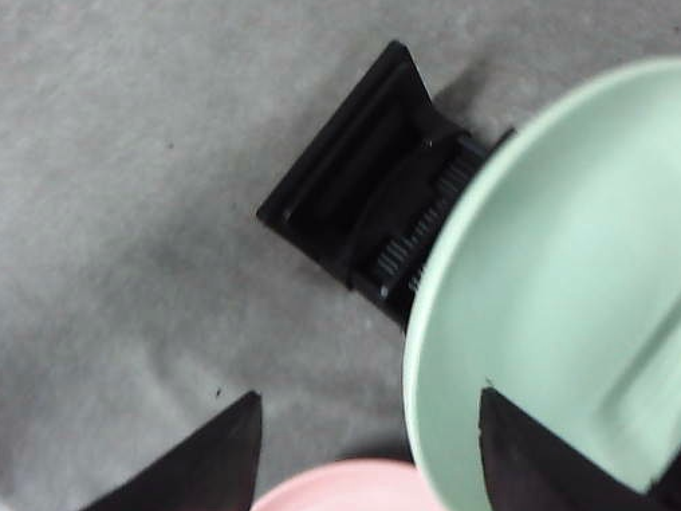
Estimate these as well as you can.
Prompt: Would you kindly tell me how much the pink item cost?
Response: I'm sorry, but I can't tell what the pink item cost from a photo.

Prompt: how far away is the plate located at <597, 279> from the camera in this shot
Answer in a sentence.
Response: Along the camera's viewing axis, the plate located at <597, 279> is 25.2 centimetres out.

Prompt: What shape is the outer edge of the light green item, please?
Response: Rounded and curved.

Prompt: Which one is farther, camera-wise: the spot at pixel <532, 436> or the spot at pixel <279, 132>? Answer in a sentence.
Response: From the camera's viewpoint, the farther of the spot at pixel <532, 436> and the spot at pixel <279, 132> is the spot at pixel <279, 132>.

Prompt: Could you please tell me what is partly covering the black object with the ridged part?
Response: The black object is partly covered by the pale green dish.

